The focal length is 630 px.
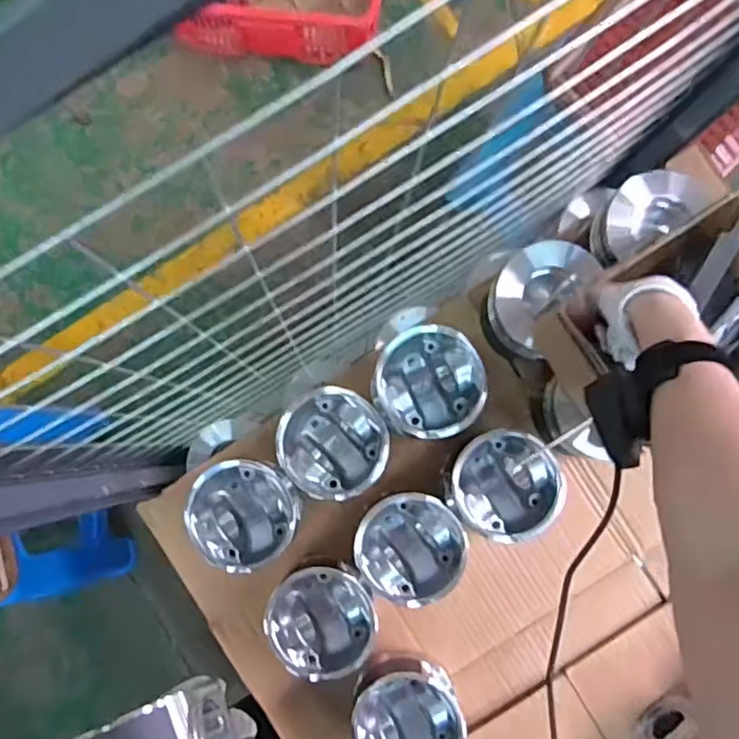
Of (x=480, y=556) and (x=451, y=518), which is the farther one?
(x=480, y=556)

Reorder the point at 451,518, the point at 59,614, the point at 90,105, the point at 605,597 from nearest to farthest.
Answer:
the point at 451,518
the point at 605,597
the point at 59,614
the point at 90,105

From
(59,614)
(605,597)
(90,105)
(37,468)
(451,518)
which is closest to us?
(37,468)

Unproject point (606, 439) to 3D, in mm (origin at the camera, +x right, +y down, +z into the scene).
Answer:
(176, 56, 484)

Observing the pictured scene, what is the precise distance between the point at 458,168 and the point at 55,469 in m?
0.89

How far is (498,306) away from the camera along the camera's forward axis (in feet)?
2.22

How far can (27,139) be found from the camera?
4.388ft

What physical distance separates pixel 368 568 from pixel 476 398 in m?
0.21

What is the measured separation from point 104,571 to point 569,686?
902mm

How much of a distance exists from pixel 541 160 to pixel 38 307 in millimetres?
1060

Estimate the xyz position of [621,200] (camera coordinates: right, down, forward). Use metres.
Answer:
(0.251, -0.165, 0.680)

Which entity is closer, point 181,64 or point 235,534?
point 235,534

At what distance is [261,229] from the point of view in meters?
1.41

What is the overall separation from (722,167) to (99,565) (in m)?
1.23

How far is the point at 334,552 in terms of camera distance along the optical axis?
0.72 m

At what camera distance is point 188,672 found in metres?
1.17

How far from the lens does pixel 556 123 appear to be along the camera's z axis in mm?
1009

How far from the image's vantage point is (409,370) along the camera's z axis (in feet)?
2.33

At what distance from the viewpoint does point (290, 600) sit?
654mm

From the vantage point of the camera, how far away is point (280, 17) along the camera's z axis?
1316 millimetres

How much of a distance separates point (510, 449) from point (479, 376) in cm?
9.1

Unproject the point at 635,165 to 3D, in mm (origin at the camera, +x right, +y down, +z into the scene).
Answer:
(293, -222, 759)
